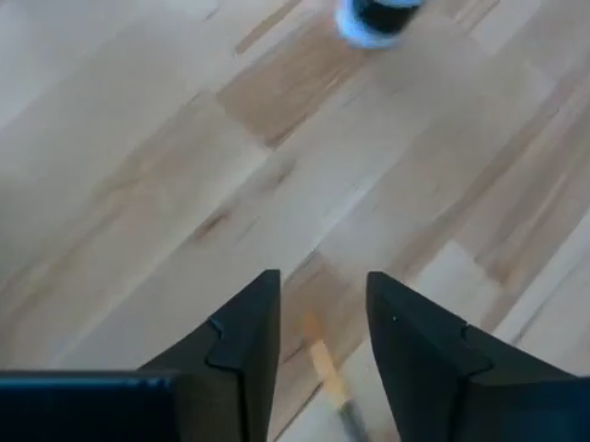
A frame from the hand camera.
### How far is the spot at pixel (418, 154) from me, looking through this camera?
7.6 inches

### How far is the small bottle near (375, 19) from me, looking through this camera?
7.0 inches

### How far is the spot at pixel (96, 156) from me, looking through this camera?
6.8 inches

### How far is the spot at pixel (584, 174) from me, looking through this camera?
8.1 inches

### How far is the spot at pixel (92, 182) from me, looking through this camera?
6.7 inches

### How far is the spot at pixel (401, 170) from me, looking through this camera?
7.6 inches

